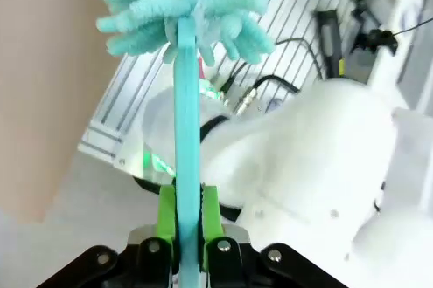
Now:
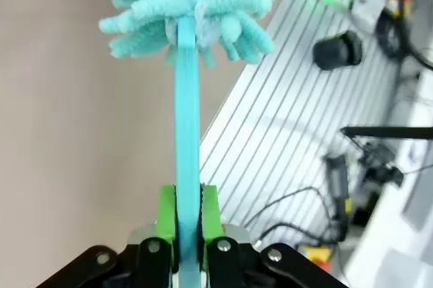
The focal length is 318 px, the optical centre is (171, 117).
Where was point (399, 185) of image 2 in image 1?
[393, 51]
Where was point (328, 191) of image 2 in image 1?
[319, 49]
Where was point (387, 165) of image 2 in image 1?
[381, 28]
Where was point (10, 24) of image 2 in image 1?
out of view
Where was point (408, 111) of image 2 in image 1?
out of view
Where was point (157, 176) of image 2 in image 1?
out of view
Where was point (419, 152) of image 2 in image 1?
[410, 23]
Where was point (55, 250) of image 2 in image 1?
[13, 83]
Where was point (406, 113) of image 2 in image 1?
out of view
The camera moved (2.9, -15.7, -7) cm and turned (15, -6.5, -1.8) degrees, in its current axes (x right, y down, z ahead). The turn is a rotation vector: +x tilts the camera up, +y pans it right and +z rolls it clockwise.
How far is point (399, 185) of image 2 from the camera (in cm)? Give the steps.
Match in image 1: (393, 51)
Lens distortion: too large to triangulate
Depth by eye ≈ 64.6 cm
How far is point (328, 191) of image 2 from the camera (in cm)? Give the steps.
Match in image 1: (319, 49)
Lens distortion: too large to triangulate
Depth by eye ≈ 71.9 cm
